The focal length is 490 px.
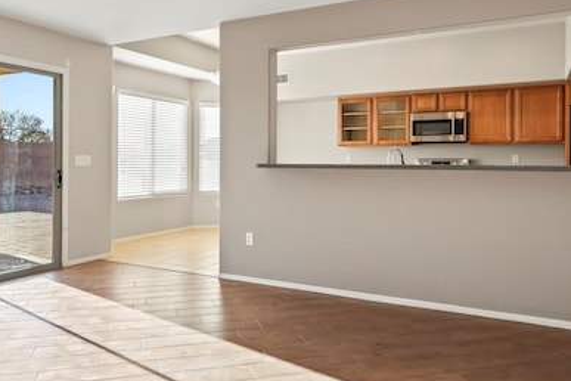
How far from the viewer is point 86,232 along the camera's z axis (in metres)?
5.71

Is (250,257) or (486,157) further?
(486,157)

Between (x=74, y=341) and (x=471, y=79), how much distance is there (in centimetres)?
536

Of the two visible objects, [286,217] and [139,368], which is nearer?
[139,368]

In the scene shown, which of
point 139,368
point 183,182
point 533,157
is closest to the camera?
point 139,368

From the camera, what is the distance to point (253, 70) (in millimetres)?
4792

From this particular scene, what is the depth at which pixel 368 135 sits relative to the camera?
7198mm

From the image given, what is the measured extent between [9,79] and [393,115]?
4865 millimetres

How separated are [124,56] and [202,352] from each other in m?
4.80

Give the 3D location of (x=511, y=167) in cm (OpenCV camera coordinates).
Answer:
(165, -17, 370)

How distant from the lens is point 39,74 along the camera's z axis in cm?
511

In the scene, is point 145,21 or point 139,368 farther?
point 145,21

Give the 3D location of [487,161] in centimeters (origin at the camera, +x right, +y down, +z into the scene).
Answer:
(270, -40, 674)

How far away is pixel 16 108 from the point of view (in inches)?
193

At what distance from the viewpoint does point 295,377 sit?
2.75m

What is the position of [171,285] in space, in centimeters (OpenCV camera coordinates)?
(-109, 90, 467)

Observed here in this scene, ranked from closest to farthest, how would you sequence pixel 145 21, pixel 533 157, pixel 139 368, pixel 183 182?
pixel 139 368 < pixel 145 21 < pixel 533 157 < pixel 183 182

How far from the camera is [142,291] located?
4426 mm

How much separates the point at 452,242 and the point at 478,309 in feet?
1.77

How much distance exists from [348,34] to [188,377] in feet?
10.2

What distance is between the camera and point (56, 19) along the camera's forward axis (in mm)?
4734

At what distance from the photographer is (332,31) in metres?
4.42

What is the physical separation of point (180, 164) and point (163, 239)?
158 centimetres
